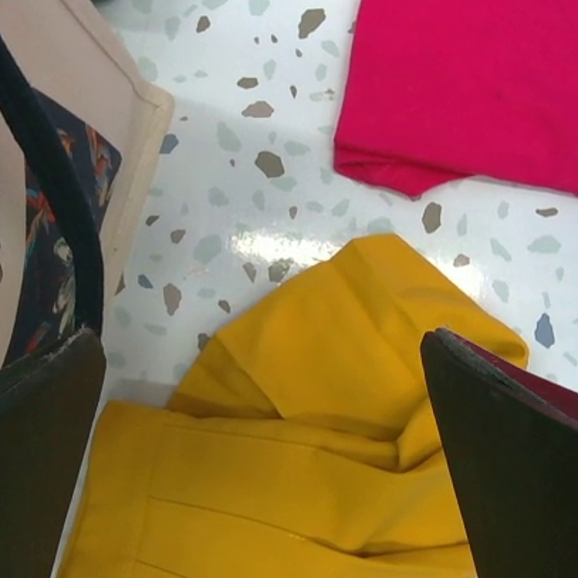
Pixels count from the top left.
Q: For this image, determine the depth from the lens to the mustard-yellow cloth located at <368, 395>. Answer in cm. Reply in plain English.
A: From the viewpoint of this photo, the mustard-yellow cloth located at <368, 395> is 33.0 cm away.
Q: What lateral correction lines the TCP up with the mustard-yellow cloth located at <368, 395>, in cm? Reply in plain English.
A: The left-right offset of the mustard-yellow cloth located at <368, 395> with respect to the end effector is 6.2 cm to the right.
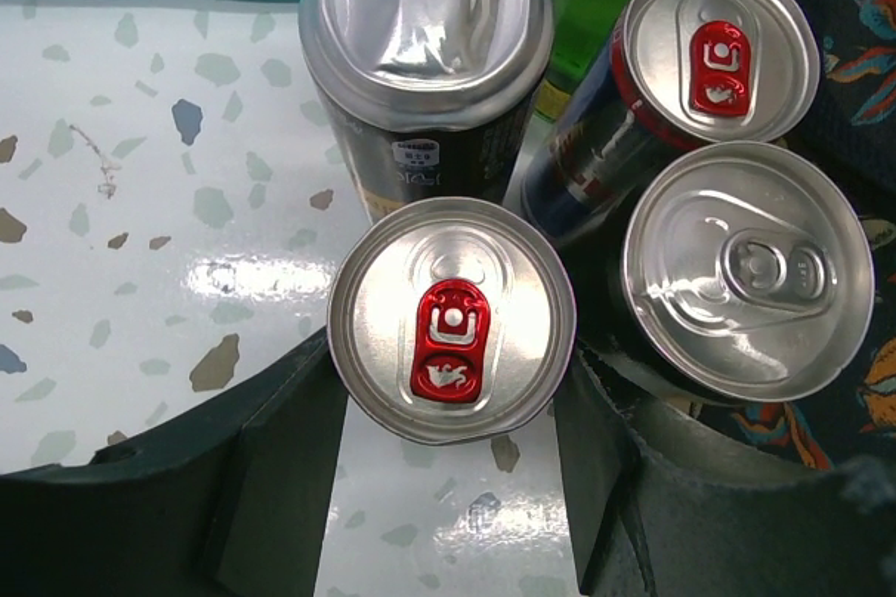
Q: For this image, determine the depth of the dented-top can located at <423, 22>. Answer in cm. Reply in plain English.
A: From the viewpoint of this photo, the dented-top can located at <423, 22> is 11.4 cm away.
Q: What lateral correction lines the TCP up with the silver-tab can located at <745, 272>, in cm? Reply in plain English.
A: The left-right offset of the silver-tab can located at <745, 272> with respect to the end effector is 6.1 cm to the right.
